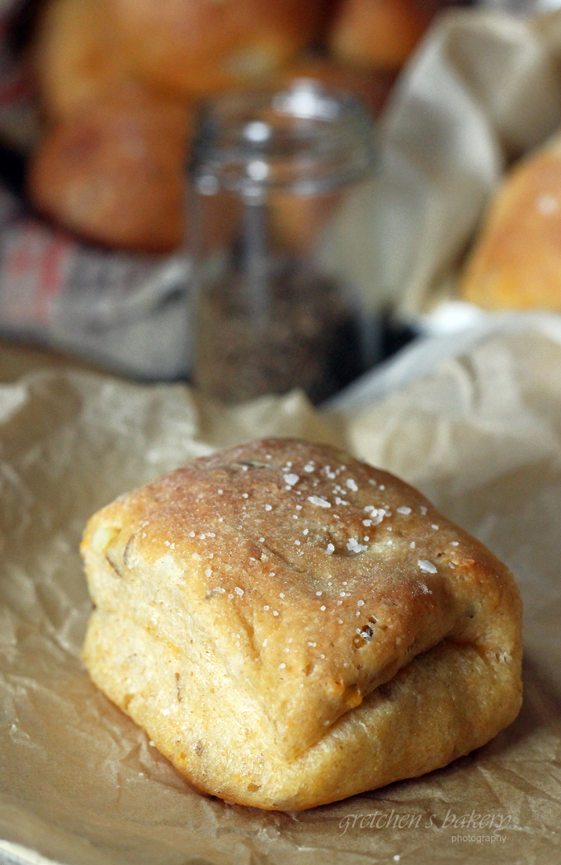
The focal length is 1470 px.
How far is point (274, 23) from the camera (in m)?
0.498
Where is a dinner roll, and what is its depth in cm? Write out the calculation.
Pixel: (300, 626)
Edges: (86, 568), (518, 678)
Size in the image = √((518 - 86)² + (678 - 568)²) = 446 px
True size ≈ 8.2 cm
Distance from the camera = focal length · true size / size in the image = 1470 · 8.2 / 446 = 27.0 cm
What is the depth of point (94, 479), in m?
0.344
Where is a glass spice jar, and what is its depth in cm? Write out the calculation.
Pixel: (273, 240)
Edges: (263, 394), (284, 90)
Size in the image = √((284 - 263)² + (394 - 90)²) = 305 px
True size ≈ 9.2 cm
Distance from the camera = focal length · true size / size in the image = 1470 · 9.2 / 305 = 44.3 cm
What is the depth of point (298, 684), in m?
0.251
